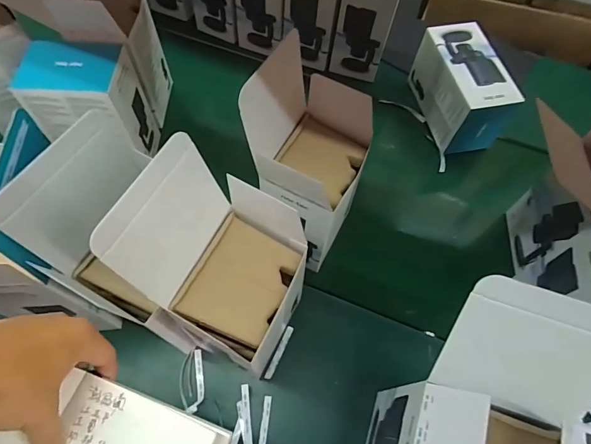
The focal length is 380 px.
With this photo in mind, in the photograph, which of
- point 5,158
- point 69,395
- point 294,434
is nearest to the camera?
point 69,395

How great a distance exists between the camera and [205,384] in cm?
60.8

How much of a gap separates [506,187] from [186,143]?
50.34 inches

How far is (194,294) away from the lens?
45.9 centimetres

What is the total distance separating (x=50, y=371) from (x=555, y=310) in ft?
1.353

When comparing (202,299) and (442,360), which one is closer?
(442,360)

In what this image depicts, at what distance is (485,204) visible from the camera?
144.2 cm

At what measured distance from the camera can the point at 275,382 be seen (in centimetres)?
61.1

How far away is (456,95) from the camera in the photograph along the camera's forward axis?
0.734m

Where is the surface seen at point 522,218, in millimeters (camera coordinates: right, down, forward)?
(429, -8, 712)

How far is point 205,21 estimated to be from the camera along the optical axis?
967 millimetres

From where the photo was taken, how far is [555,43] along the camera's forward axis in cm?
99.1

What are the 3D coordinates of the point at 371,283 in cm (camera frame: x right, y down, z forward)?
(17.3, 14.0, 86.9)

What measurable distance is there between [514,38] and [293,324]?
1009 mm

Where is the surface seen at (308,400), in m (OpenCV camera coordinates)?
(0.020, 0.275, 0.596)

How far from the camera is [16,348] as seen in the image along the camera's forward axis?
9.43 inches

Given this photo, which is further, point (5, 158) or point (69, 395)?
point (5, 158)

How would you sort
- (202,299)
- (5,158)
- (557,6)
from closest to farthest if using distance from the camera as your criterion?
(5,158) → (202,299) → (557,6)

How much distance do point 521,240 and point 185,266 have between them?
60.9cm

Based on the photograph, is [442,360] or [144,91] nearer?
[442,360]

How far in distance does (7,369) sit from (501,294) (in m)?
0.381

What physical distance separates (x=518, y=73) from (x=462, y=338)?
0.944 metres

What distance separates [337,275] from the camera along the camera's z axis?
3.112 ft
